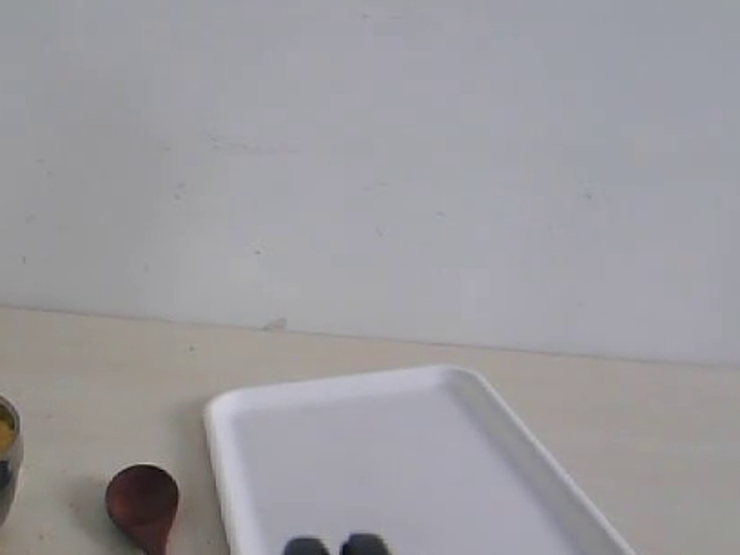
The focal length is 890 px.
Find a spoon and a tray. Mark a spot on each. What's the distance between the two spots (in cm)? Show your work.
Spoon: at (140, 494), depth: about 50.5 cm
Tray: at (414, 457), depth: about 56.0 cm
Difference across the image: about 16.0 cm
Depth difference = 56.0 - 50.5 = 5.5 cm
Straight-line distance = sqrt(difference across the image^2 + depth difference^2) = sqrt(16.0^2 + 5.5^2) = 16.9 cm
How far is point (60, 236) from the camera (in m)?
0.747
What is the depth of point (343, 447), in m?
0.572
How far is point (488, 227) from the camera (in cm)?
66.2
